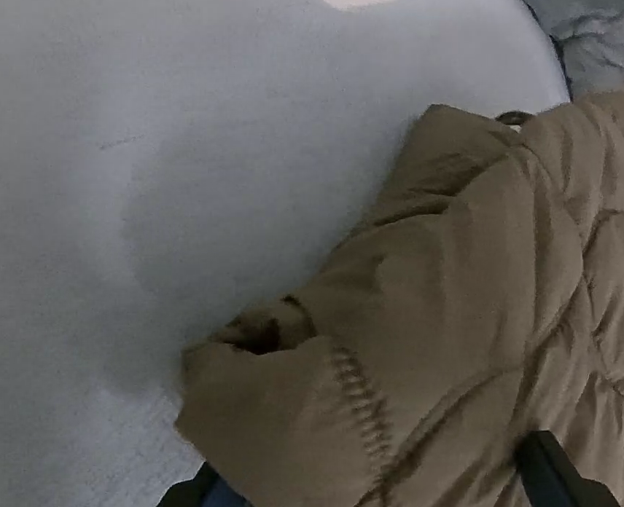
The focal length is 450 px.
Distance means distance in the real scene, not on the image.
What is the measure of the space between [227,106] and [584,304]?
5.68 inches

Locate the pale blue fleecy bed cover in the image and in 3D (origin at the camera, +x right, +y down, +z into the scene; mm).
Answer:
(30, 161), at (-85, -30, 114)

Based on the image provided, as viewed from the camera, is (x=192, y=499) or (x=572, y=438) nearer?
(x=192, y=499)

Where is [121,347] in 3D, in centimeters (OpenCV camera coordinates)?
(-5.7, 2.5, 12.2)

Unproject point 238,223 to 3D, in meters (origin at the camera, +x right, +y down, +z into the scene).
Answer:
(-0.026, -0.011, 0.156)

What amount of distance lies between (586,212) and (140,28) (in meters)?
0.176

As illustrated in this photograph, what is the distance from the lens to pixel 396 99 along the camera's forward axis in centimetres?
22.9

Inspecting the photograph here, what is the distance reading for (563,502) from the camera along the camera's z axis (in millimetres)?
72

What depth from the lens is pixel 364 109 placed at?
210 mm

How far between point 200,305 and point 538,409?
0.350 ft

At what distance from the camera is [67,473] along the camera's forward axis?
10.2 cm

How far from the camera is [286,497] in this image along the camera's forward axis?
82 mm

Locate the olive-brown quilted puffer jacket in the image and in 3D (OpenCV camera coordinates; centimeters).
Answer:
[467, 358], at (3.7, 2.5, 10.0)

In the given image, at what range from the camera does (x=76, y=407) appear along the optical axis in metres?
0.109

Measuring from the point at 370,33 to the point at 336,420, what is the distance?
0.212 m

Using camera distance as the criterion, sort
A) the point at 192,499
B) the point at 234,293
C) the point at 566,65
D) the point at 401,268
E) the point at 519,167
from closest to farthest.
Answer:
1. the point at 192,499
2. the point at 401,268
3. the point at 519,167
4. the point at 234,293
5. the point at 566,65

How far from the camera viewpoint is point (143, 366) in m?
0.125

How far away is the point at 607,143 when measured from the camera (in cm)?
16.1

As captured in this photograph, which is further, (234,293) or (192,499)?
(234,293)
